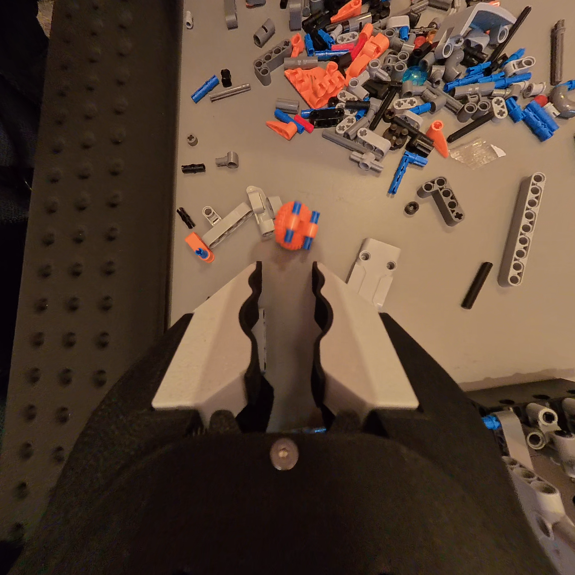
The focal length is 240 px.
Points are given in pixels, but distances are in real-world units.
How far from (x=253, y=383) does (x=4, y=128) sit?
0.878ft

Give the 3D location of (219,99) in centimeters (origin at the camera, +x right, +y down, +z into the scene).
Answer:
(-5.1, -14.1, 18.1)

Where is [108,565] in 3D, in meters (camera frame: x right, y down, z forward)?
(-0.027, 0.042, 0.037)

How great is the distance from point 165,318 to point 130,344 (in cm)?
2.7

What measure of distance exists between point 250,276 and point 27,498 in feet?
0.599

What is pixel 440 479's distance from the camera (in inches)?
1.81

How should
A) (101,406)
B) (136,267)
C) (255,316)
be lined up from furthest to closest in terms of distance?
1. (136,267)
2. (255,316)
3. (101,406)

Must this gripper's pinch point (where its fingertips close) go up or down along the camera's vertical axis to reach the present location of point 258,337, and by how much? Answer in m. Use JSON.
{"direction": "down", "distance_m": 0.046}

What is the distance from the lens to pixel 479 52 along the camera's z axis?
0.160 m

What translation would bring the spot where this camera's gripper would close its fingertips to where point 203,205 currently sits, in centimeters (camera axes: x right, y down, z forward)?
(-6.1, -4.4, 2.0)

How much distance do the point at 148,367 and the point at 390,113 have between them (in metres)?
0.204

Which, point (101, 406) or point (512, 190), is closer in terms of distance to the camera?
point (101, 406)

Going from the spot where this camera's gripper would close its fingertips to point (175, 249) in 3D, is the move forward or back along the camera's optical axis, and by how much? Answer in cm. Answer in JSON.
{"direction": "forward", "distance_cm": 1.9}

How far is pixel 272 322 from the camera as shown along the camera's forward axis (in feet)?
0.518

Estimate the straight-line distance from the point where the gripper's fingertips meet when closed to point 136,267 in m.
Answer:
0.095

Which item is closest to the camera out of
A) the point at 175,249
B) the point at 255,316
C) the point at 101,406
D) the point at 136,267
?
the point at 101,406

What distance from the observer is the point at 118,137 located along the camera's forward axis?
16.1 centimetres

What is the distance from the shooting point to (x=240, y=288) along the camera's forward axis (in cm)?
10.6

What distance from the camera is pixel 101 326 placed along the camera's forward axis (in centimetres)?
14.6

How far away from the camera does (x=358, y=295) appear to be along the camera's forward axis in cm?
10.3

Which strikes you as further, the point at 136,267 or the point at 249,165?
the point at 249,165

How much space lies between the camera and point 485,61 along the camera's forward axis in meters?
0.163

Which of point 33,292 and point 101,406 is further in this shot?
point 33,292

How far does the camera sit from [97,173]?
0.159 m

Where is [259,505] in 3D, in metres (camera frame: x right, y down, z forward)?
(-0.005, 0.039, 0.043)

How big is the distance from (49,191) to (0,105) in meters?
0.088

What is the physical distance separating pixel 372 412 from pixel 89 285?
0.173 m
